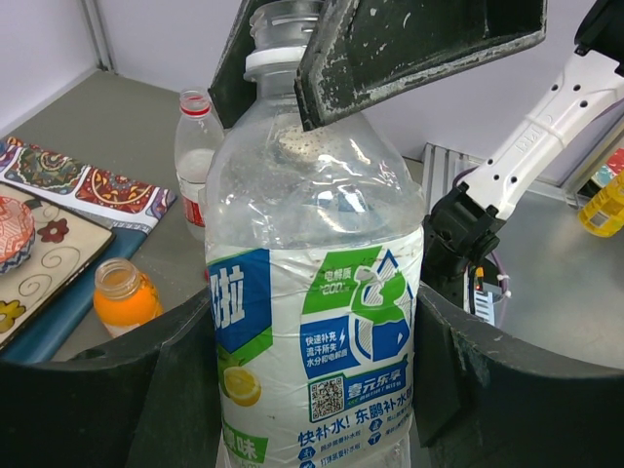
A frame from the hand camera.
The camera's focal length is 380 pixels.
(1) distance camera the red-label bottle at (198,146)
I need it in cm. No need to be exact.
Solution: 43 centimetres
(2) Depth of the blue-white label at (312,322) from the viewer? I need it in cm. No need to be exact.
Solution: 9 centimetres
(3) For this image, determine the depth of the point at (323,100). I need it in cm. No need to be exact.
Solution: 8 centimetres
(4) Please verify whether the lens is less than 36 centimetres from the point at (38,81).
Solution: no
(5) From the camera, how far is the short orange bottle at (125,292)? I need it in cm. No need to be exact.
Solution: 38 centimetres
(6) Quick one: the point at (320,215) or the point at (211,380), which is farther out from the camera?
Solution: the point at (211,380)
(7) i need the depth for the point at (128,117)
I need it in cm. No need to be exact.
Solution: 71 centimetres
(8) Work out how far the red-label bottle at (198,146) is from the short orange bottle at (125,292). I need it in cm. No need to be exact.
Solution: 18 centimetres
